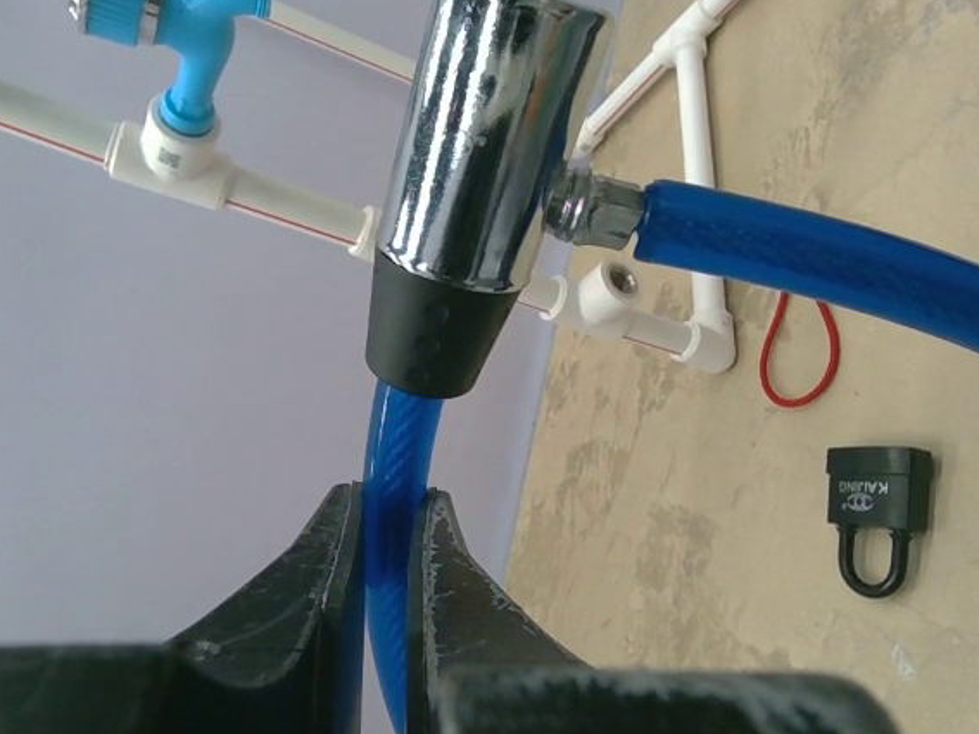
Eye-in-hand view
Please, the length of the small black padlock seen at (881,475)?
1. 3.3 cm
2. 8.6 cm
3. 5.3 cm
2
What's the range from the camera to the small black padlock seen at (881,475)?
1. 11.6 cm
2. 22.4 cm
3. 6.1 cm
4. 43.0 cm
4
